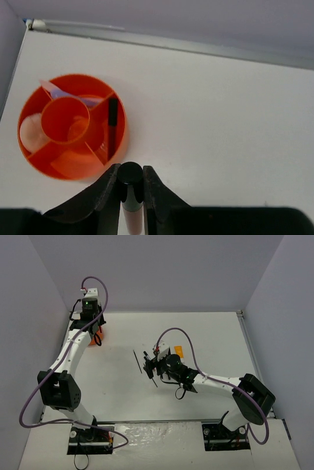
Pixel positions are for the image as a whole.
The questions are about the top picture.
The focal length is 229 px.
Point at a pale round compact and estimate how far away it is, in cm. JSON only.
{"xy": [33, 129], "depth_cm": 31.1}
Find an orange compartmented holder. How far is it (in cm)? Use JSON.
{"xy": [35, 158], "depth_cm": 30.7}
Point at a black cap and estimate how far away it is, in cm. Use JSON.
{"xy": [130, 172], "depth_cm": 12.1}
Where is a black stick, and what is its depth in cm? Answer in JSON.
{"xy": [112, 119], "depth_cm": 32.1}
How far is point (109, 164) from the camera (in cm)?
31.8
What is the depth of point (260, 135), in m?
0.391
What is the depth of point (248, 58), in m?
0.425
